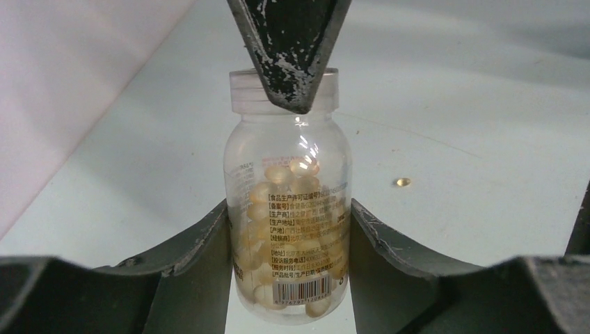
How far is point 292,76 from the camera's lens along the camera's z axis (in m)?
0.090

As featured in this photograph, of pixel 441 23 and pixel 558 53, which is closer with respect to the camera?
pixel 558 53

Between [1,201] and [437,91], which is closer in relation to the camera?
[437,91]

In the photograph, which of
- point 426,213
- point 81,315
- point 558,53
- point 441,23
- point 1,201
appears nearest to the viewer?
point 81,315

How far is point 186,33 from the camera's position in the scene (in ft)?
1.943

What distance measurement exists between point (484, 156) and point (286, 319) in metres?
0.315

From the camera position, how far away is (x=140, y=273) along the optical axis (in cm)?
5.8

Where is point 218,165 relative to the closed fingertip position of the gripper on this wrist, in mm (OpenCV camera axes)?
(-113, -22, 285)

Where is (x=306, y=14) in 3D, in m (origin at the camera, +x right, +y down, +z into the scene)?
(0.003, -0.044, 0.085)

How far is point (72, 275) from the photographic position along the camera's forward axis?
40 millimetres

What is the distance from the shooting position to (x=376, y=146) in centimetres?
37.6

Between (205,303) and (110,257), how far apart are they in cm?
41.9

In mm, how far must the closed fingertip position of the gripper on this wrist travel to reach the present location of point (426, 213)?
230

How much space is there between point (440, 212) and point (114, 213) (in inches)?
17.85

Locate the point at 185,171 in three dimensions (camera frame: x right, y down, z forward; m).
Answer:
(-0.168, 0.006, 0.448)

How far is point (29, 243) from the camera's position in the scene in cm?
47.7

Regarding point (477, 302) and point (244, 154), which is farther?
point (244, 154)

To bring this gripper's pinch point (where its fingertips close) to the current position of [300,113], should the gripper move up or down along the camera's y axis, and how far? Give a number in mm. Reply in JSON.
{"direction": "up", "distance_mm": 36}

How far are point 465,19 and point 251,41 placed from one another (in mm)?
447

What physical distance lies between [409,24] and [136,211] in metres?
0.492

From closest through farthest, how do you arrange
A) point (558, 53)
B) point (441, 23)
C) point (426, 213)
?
point (426, 213) < point (558, 53) < point (441, 23)

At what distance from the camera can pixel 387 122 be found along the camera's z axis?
0.385m

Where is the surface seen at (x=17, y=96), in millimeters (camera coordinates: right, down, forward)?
(-424, -108, 450)

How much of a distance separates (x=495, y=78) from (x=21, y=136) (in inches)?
27.33

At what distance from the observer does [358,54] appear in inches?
17.53

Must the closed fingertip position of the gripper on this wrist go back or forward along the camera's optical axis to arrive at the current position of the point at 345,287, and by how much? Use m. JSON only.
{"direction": "back", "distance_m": 0.026}

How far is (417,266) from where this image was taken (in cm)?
6.9
